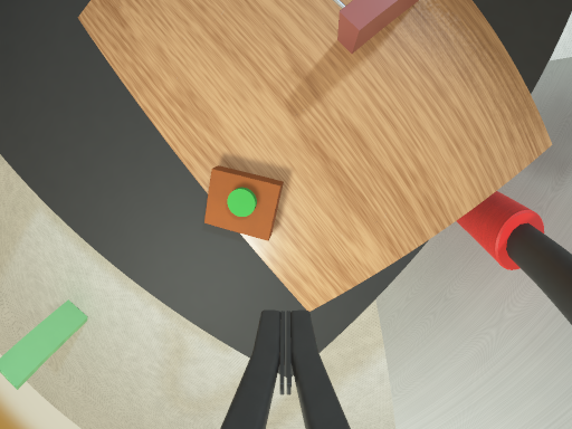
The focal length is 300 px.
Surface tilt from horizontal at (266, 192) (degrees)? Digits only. 0
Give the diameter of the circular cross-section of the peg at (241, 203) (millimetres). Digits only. 34
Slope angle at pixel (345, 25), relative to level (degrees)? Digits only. 89
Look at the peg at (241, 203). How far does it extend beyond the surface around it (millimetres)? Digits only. 8
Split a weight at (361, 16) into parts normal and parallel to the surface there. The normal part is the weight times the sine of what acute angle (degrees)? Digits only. 90
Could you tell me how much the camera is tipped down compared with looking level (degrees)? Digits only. 69
